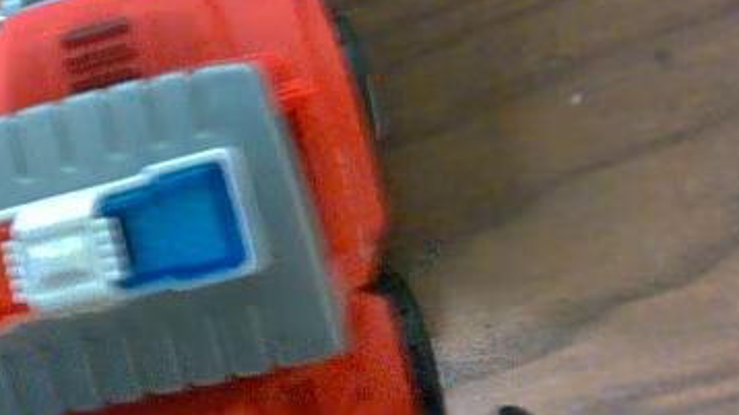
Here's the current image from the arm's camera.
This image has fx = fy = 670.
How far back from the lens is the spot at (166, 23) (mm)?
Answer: I'd say 77 millimetres.
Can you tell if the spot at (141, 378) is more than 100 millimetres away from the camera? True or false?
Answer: False
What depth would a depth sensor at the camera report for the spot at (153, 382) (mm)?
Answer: Estimated at 63 millimetres.
